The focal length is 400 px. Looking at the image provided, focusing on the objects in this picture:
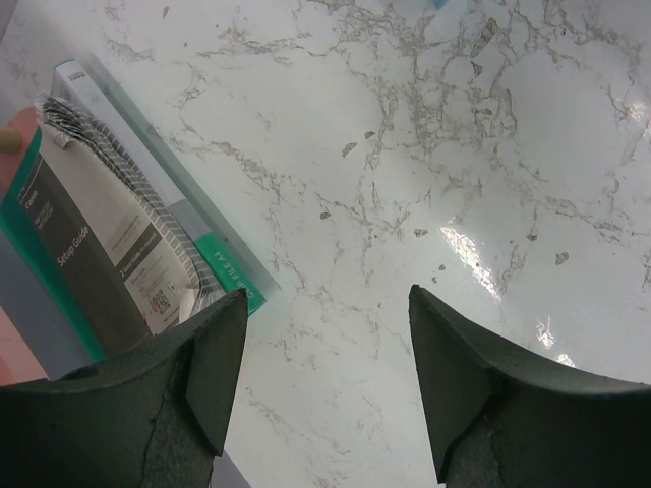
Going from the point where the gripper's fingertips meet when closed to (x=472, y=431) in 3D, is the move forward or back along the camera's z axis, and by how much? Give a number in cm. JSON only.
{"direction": "back", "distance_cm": 6.7}

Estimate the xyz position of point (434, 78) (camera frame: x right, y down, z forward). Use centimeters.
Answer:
(7.8, -12.6, 29.9)

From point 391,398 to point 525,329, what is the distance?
0.446 feet

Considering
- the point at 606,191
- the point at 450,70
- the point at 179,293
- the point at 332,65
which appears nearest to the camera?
the point at 606,191

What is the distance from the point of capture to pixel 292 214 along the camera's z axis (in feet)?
1.213

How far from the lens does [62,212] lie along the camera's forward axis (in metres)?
0.426

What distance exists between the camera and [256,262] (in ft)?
1.301

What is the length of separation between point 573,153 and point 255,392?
0.372 m

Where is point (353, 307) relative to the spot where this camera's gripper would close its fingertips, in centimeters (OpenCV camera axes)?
(2.2, 3.8, 21.6)

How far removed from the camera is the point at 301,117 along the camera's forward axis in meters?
0.346

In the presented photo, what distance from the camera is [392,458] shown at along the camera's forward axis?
38.3 centimetres

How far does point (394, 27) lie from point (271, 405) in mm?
378

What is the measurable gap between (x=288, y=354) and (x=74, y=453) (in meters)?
0.359

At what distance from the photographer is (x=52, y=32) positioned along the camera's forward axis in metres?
0.441

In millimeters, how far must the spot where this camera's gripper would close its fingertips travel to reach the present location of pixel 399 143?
205

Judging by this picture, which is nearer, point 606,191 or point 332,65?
point 606,191

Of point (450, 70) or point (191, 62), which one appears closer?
point (450, 70)

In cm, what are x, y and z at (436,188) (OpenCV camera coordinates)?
(8.3, -4.5, 31.5)

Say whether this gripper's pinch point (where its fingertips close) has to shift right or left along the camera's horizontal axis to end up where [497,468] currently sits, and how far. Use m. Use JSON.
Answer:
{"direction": "right", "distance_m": 0.032}

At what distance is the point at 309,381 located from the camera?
40.2 centimetres

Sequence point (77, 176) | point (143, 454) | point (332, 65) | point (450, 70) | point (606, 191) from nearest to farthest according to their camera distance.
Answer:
1. point (143, 454)
2. point (606, 191)
3. point (450, 70)
4. point (332, 65)
5. point (77, 176)

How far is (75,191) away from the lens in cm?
40.5

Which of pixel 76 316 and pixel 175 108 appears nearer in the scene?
pixel 175 108

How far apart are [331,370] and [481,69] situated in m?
0.291

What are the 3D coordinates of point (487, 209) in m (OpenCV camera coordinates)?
(0.119, -0.027, 0.303)

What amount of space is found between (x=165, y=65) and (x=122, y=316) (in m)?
0.258

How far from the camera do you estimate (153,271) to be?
377 mm
